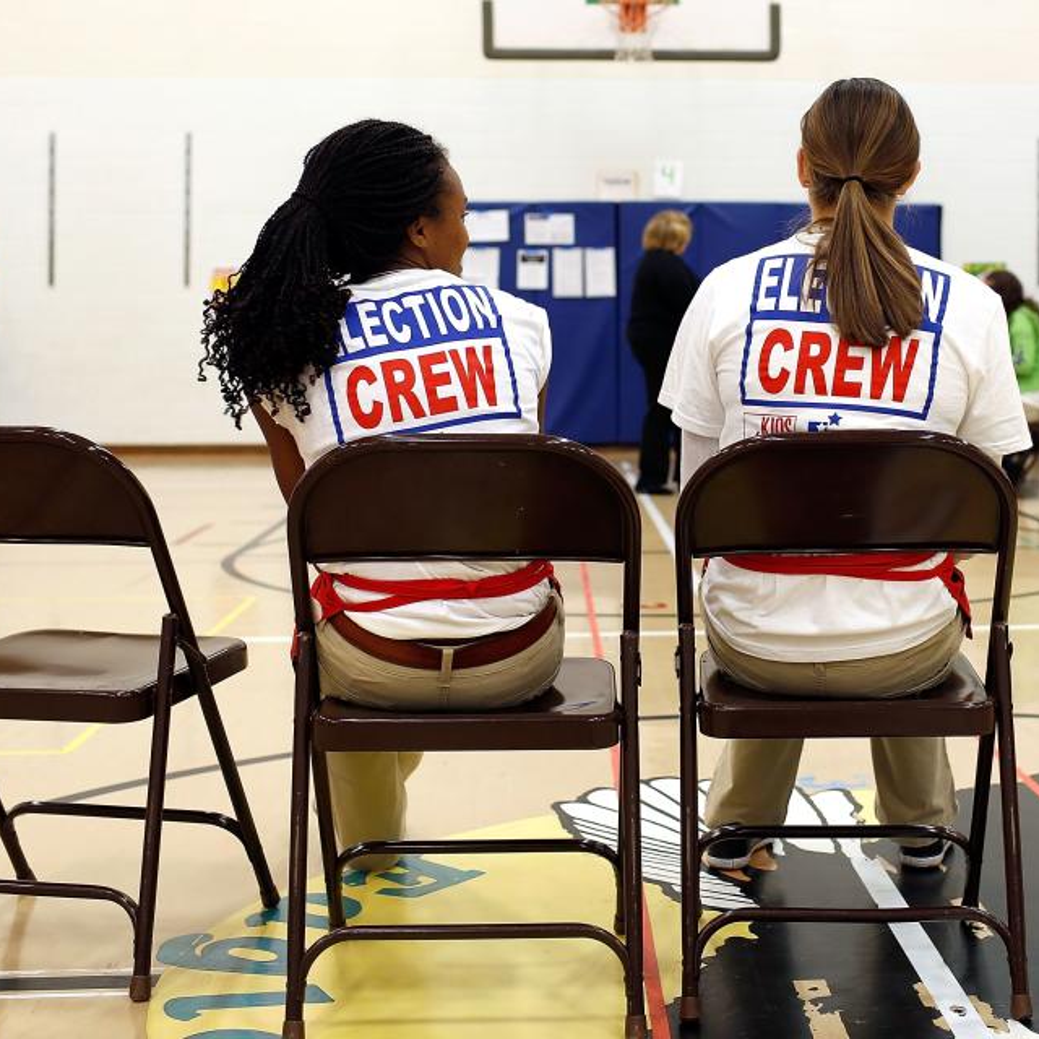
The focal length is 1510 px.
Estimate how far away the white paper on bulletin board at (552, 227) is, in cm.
987.5
